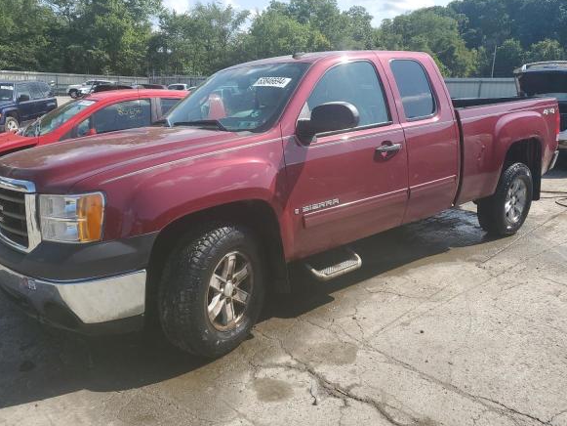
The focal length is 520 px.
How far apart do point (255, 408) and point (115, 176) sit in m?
1.49

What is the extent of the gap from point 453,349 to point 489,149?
2.47 meters

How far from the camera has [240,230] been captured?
334 cm

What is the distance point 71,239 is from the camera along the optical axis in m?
2.81

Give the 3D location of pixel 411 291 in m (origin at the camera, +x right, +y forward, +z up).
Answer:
(1.08, 4.45, -0.66)

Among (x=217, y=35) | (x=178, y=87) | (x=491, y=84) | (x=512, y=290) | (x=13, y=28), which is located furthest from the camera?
(x=217, y=35)

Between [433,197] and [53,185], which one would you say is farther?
[433,197]

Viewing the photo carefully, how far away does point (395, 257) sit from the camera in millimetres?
5338

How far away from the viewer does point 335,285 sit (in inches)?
182

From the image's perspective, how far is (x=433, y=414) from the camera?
281 centimetres

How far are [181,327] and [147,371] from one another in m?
0.43

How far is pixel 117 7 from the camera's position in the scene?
64014 millimetres

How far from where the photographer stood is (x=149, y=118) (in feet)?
23.0

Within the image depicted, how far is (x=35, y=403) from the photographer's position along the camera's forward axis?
2.95 meters

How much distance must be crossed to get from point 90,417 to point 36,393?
459 mm

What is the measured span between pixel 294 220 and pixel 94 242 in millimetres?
1336

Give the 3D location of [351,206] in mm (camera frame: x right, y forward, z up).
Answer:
(511, 3929, 48)

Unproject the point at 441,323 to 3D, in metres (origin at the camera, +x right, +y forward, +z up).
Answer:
(1.15, 3.85, -0.81)

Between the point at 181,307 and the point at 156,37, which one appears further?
the point at 156,37

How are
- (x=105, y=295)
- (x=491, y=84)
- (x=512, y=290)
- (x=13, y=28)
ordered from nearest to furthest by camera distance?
1. (x=105, y=295)
2. (x=512, y=290)
3. (x=491, y=84)
4. (x=13, y=28)

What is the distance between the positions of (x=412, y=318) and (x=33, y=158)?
9.40ft

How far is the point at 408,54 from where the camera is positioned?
4742 mm

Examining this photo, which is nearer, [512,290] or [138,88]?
[512,290]
